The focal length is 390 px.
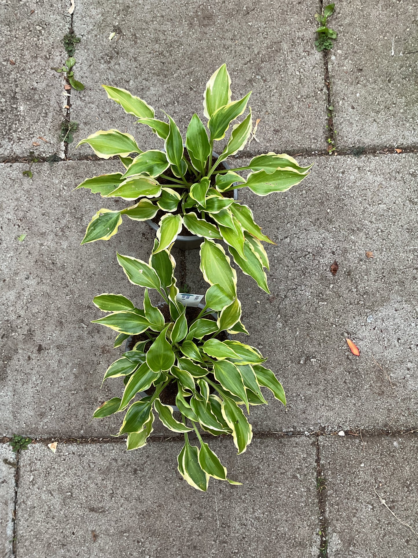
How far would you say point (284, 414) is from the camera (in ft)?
7.40

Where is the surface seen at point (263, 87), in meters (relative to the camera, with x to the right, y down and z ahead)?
(0.33, -1.17, 2.40)

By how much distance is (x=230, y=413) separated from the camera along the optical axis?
175 centimetres

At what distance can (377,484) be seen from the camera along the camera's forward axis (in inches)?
87.7

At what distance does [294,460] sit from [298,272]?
108 centimetres

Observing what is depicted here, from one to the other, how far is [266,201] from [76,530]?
2.15 m

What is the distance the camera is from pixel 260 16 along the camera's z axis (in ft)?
7.98

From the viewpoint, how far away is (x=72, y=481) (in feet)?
7.23

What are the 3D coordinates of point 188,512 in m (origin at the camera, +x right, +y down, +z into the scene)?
(-0.11, 1.29, 2.17)

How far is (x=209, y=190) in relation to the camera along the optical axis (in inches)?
67.7

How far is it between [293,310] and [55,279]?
1.41 meters

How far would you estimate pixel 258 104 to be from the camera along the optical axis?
94.3 inches

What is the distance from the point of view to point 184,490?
86.4 inches

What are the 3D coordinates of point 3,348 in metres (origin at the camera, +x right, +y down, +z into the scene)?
(-1.20, 0.41, 2.29)

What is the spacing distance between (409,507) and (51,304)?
2.34 m

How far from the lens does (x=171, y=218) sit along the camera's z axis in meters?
1.69

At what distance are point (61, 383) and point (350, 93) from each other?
2.45 meters

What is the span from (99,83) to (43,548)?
8.85ft
